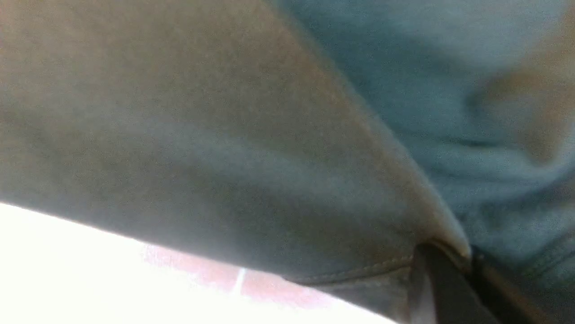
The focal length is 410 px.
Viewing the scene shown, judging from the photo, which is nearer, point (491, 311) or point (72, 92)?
point (491, 311)

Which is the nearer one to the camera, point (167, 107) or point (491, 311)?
point (491, 311)

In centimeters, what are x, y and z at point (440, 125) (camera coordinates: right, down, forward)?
(5.3, -1.4, 14.2)

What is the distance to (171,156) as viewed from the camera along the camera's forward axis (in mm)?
137

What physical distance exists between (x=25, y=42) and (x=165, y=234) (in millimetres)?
76

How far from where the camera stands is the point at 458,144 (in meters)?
0.143

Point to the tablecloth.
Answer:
(269, 285)

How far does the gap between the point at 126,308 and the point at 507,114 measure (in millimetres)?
167

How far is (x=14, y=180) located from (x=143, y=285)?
63 millimetres

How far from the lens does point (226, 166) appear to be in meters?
0.138

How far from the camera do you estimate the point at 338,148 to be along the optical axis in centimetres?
13.6

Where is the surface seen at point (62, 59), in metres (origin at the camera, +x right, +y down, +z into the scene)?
(-0.070, -0.033, 0.128)

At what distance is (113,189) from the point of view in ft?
0.463

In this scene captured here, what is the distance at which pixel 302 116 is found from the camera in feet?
0.441

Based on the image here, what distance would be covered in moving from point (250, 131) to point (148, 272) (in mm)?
77

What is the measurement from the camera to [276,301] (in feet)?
0.568

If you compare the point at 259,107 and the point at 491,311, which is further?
the point at 259,107

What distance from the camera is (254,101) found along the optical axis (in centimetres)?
13.3
